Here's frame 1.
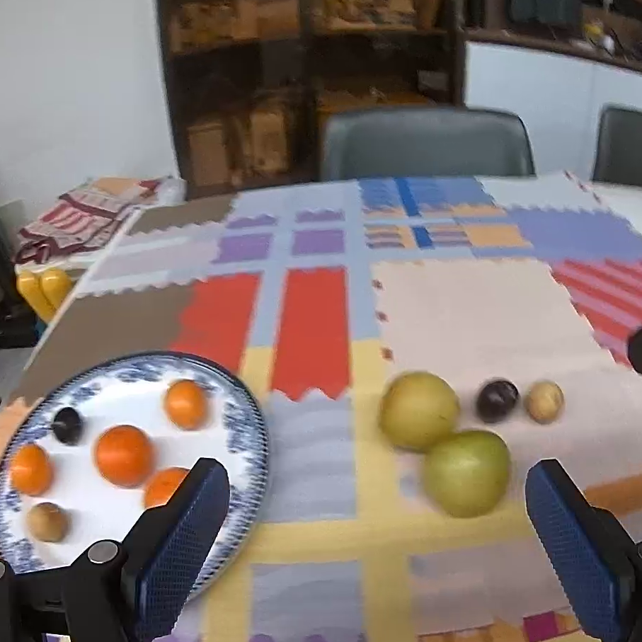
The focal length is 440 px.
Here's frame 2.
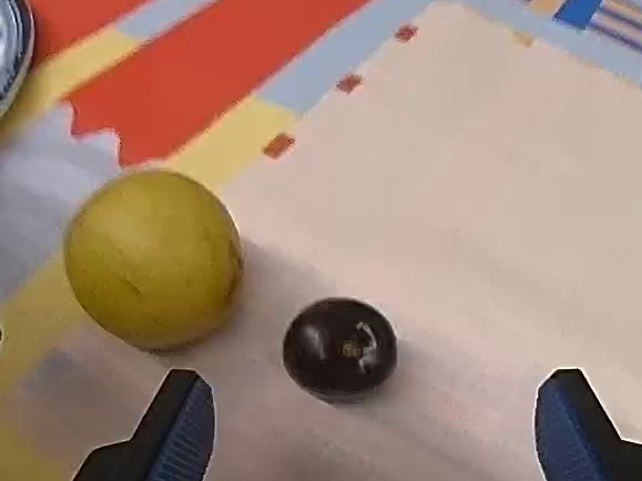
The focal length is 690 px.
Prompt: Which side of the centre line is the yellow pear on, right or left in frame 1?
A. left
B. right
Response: B. right

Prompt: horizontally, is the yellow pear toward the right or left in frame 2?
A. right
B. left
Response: B. left

